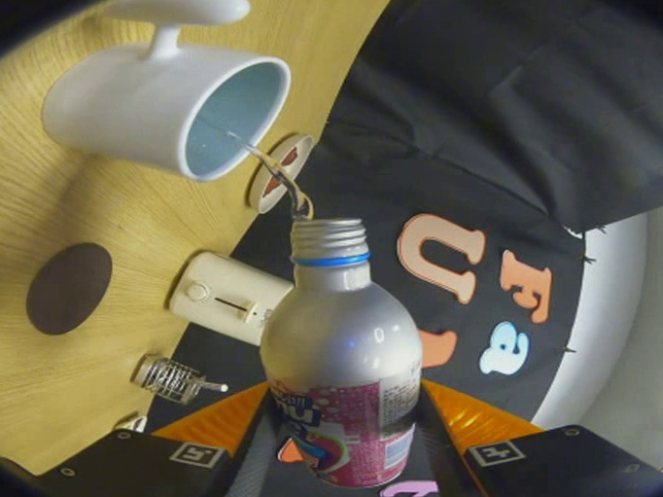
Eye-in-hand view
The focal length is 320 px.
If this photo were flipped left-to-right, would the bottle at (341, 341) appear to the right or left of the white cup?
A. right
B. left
B. left
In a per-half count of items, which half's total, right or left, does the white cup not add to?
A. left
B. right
B. right
